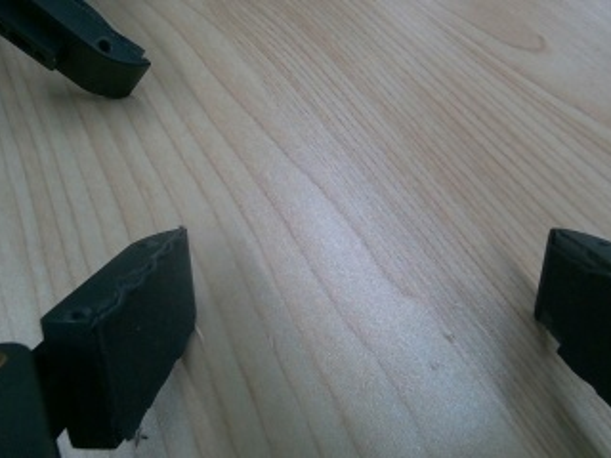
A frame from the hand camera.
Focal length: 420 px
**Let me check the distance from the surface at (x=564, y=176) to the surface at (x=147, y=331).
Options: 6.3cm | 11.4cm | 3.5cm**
11.4cm

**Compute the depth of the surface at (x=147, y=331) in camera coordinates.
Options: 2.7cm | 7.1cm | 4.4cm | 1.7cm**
7.1cm

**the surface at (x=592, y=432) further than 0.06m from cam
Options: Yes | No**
Yes

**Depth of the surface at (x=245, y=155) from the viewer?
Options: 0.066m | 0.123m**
0.123m

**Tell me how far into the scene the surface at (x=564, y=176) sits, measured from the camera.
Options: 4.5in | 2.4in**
4.5in

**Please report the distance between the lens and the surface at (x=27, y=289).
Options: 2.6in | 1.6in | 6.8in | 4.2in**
4.2in

